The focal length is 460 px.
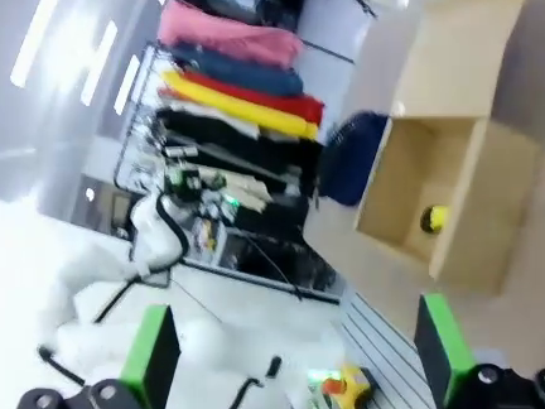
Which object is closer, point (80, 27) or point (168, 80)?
point (168, 80)

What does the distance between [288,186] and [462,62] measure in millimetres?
1673

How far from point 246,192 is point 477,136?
1700 millimetres

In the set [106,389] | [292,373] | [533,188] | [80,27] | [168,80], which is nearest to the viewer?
[106,389]

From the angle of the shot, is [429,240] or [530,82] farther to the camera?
[429,240]

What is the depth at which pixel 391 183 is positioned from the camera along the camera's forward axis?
26.19 inches

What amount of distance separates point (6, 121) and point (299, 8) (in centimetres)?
441.1

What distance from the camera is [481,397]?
8.9cm

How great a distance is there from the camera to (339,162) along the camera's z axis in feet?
2.712

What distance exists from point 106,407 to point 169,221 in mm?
1076

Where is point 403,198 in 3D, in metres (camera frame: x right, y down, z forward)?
(0.198, -0.007, 0.675)

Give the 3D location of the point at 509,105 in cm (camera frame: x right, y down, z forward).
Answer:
(30.1, -12.3, 51.9)

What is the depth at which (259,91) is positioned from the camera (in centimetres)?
205.1

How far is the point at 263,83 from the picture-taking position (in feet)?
6.716

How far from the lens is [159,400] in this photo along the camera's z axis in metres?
0.112

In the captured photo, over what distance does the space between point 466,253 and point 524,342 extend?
0.376 feet

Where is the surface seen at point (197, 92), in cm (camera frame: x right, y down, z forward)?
(-33.8, -49.6, 198.6)

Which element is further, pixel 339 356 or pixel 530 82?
pixel 339 356

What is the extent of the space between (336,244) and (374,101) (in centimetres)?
31.6

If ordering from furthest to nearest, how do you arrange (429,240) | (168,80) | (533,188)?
1. (168,80)
2. (429,240)
3. (533,188)

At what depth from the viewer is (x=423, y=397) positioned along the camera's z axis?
0.711 m

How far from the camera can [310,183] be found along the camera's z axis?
2177 mm

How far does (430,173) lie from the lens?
26.16 inches
